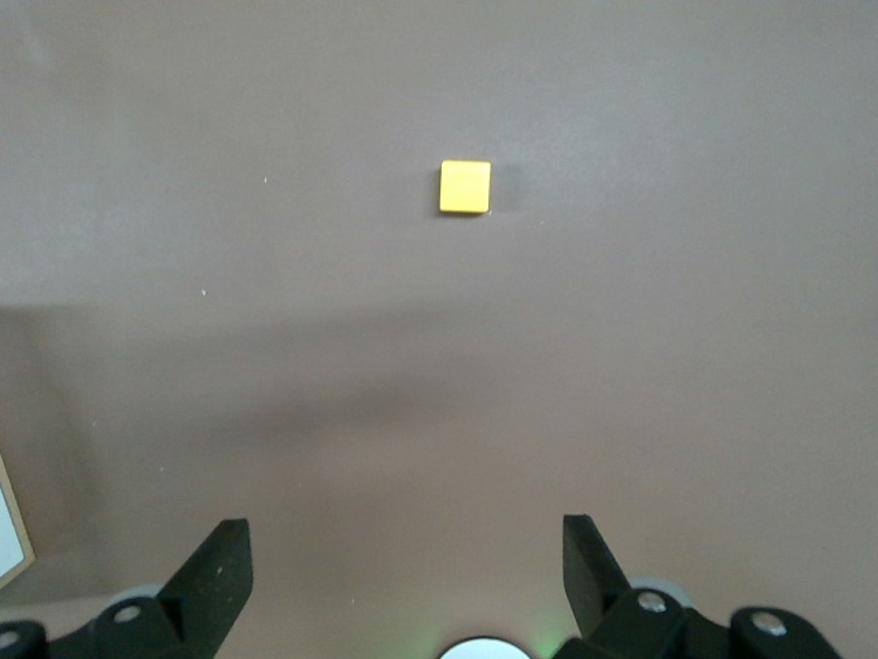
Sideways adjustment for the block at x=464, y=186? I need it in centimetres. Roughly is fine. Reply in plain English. The left/right displacement of the block at x=464, y=186 relative to the tool tip is 4cm right.
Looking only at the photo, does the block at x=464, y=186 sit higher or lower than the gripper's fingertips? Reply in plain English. In the photo, the block at x=464, y=186 appears higher than the gripper's fingertips.
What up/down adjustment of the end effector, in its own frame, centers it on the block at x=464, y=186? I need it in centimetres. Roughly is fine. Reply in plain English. The up/down move of the end effector in its own frame that lines it up with the block at x=464, y=186 is 16cm up.
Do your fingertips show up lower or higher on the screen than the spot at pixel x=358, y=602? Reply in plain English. The fingertips are higher in the camera image.
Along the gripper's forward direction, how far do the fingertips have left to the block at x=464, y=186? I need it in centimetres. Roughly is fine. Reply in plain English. Moving straight along its axis, the tool tip reaches the level of the block at x=464, y=186 after 41cm.
